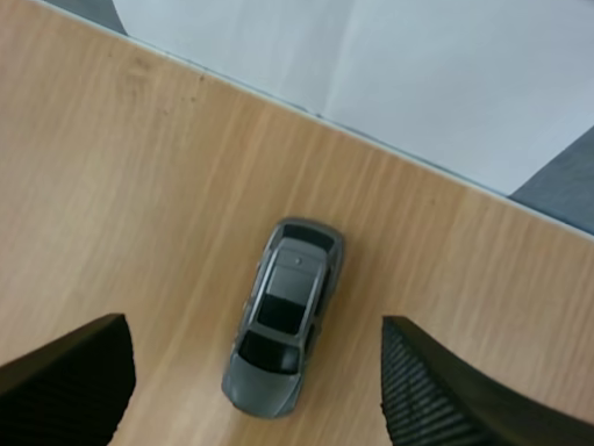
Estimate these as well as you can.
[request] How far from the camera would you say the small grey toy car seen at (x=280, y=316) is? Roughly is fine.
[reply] 14 cm
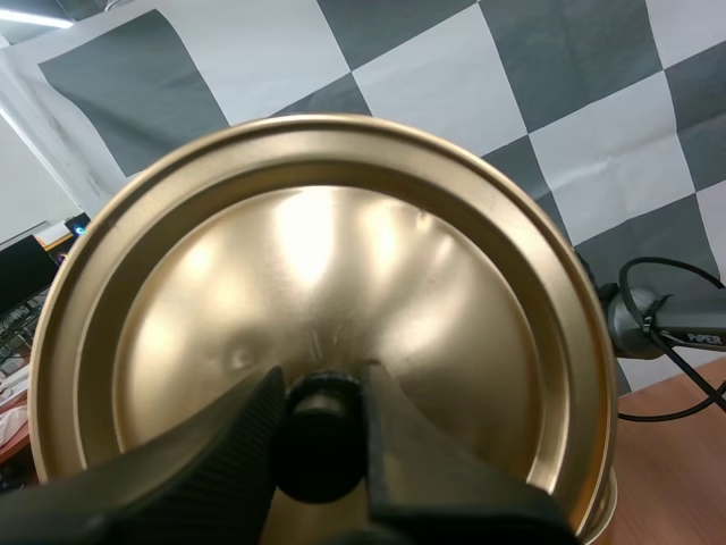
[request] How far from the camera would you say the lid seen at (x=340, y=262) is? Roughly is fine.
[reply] 15 cm
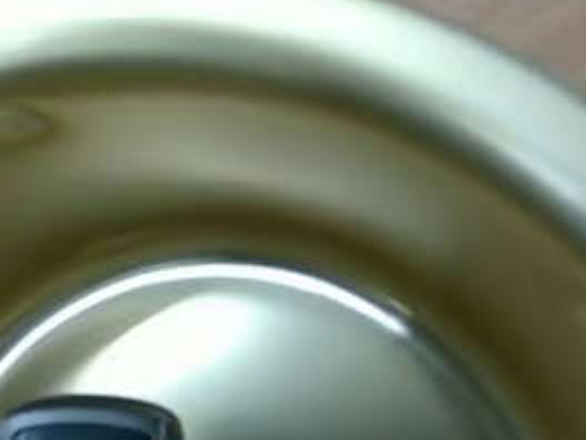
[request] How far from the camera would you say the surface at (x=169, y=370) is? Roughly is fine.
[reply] 15 cm
